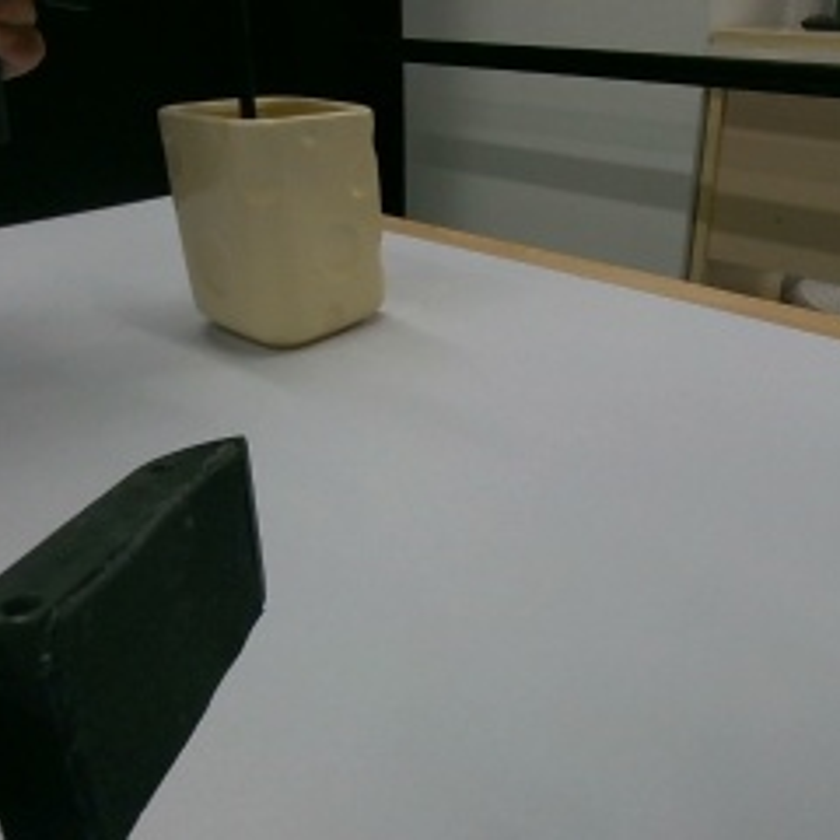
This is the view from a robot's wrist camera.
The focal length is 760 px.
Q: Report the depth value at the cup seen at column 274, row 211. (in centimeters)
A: 34.5 centimeters
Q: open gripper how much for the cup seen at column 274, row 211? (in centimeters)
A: 9.8 centimeters
